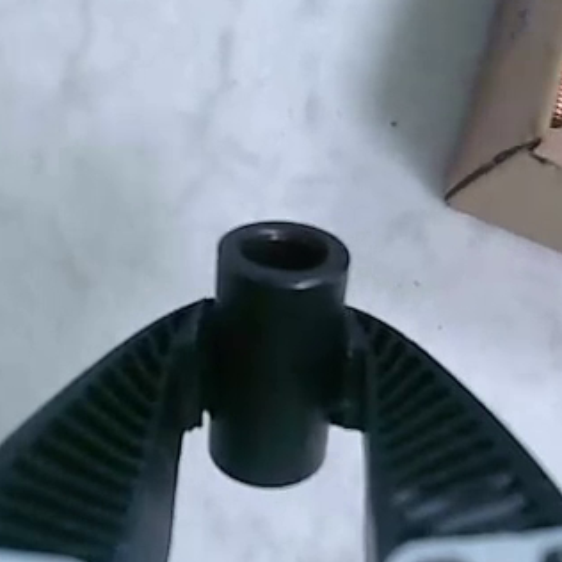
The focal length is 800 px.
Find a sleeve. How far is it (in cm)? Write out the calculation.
Position in the image: (274, 356)
Edges: (269, 487), (283, 222)
Apparent span = sqrt((283 - 269)**2 + (487 - 222)**2) = 265 px
Real span ~ 4.2 cm
Depth = focal length * real span / apparent span = 800 * 4.2 / 265 = 12.7 cm
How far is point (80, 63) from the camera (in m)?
0.191
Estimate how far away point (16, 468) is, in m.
0.092
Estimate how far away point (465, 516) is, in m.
0.085
